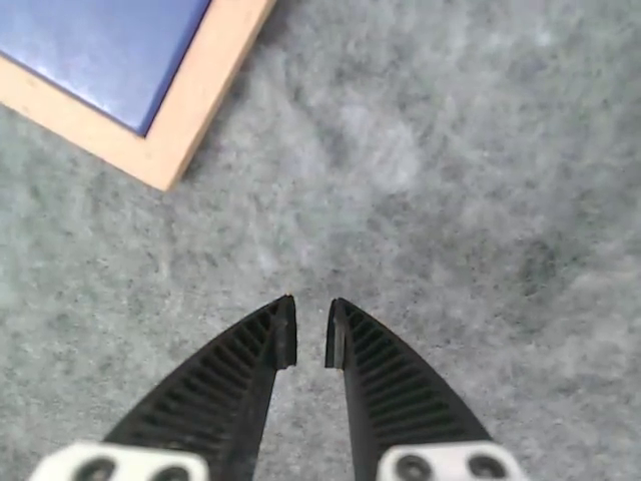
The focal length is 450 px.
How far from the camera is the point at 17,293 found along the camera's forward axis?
13.1 centimetres

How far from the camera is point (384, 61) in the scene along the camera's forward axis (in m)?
0.109

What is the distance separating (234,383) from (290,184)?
0.052m

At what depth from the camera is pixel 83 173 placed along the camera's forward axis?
119 mm

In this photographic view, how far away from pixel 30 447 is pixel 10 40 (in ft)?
0.424

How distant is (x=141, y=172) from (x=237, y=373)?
0.054m

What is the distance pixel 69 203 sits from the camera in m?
0.121

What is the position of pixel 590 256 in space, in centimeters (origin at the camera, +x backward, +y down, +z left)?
(-12.9, 0.4, -7.4)

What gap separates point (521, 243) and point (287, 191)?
67 mm

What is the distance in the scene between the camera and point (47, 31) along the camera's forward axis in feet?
0.325

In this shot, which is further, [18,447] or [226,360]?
[18,447]

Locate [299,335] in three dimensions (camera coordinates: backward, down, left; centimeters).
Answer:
(-13.6, 2.8, 0.9)

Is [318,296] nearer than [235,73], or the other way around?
[235,73]

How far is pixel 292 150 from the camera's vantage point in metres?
0.117

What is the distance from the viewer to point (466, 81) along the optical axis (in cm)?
11.2

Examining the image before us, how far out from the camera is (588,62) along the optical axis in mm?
111

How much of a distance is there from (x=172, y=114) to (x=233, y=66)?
1.8 centimetres

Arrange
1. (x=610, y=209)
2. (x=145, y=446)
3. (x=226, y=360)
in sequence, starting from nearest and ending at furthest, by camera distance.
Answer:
(x=145, y=446), (x=226, y=360), (x=610, y=209)

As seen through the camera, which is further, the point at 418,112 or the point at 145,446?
the point at 418,112

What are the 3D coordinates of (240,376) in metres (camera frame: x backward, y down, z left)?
(-0.095, 0.029, 0.019)

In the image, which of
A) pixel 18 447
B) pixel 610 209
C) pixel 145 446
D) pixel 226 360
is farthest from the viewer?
pixel 18 447

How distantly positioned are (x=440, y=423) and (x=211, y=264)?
7.5cm

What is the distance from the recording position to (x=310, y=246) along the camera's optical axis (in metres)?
0.126
